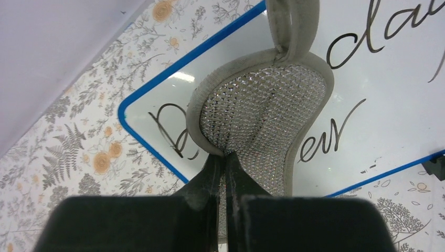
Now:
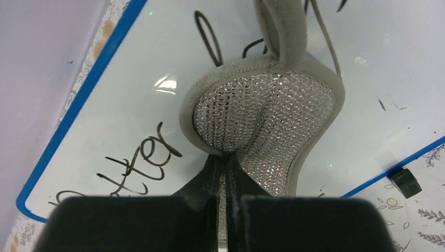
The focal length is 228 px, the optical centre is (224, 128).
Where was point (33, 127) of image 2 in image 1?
[61, 65]
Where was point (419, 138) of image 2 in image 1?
out of view
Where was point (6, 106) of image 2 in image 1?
[48, 34]
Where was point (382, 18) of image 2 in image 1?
out of view
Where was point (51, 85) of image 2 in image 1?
[96, 28]
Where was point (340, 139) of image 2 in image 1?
[416, 113]
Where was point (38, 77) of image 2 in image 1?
[90, 16]
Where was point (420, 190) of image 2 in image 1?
out of view
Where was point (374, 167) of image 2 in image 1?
[425, 148]
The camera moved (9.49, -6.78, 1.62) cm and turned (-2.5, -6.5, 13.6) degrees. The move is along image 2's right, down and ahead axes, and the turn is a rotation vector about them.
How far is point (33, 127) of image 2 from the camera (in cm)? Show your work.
In image 1: (61, 65)
Lens distortion: small
Without the rotation = (61, 65) rotated by (2.5, 6.5, -13.6) degrees = (86, 94)
Disparity in x = 86 - 33 = 53 px
Pixels from centre = 86 - 224 = -138 px
Depth = (focal length * move right - pixels from centre * move ahead) / disparity = (228 * 9.49 - (-138) * 1.62) / 53 = (2163.72 - (-223.56)) / 53 = 2387.28 / 53 = 45.0 cm
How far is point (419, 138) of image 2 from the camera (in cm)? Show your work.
In image 1: out of view, so can't triangulate
Depth by eye: about 15.2 cm
